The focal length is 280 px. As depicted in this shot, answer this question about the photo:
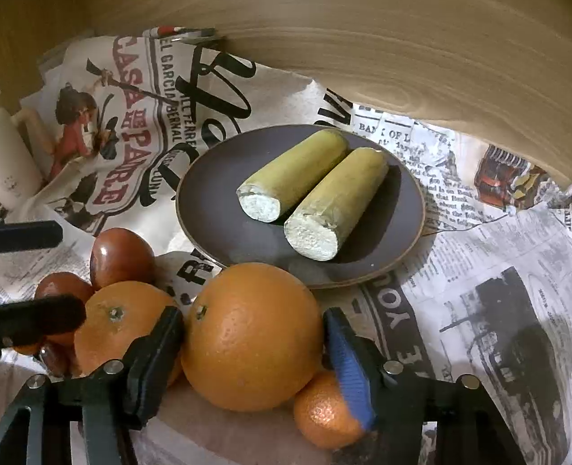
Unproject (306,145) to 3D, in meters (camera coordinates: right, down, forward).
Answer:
(0.017, -0.070, 0.218)

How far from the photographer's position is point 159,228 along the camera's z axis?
0.686 feet

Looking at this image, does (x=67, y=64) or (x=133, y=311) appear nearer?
(x=133, y=311)

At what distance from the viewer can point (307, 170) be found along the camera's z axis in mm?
198

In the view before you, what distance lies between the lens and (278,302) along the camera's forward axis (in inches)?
3.93

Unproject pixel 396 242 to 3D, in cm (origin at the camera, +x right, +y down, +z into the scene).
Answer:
(7.4, 0.6, 17.6)

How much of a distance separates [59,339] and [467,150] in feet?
1.34

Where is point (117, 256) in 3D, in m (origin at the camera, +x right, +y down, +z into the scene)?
(-0.097, 0.013, 0.140)

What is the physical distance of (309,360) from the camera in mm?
97

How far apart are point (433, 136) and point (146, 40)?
32.6 centimetres

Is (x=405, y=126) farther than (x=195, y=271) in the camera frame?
Yes

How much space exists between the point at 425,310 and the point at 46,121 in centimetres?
50.9

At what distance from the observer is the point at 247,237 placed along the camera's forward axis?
190 millimetres

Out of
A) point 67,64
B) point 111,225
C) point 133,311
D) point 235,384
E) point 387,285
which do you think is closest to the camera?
point 235,384

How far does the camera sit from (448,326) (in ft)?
0.48

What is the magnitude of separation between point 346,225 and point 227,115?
203 millimetres

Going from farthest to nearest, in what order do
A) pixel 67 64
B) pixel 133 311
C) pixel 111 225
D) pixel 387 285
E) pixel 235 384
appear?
pixel 67 64
pixel 111 225
pixel 387 285
pixel 133 311
pixel 235 384

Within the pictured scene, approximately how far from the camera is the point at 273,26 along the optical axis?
10.40 inches

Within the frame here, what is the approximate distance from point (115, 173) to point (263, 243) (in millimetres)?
203

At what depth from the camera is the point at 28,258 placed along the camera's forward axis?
175 mm

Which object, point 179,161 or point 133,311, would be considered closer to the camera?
point 133,311

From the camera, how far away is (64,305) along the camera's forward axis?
0.269ft

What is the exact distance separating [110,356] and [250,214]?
0.14m
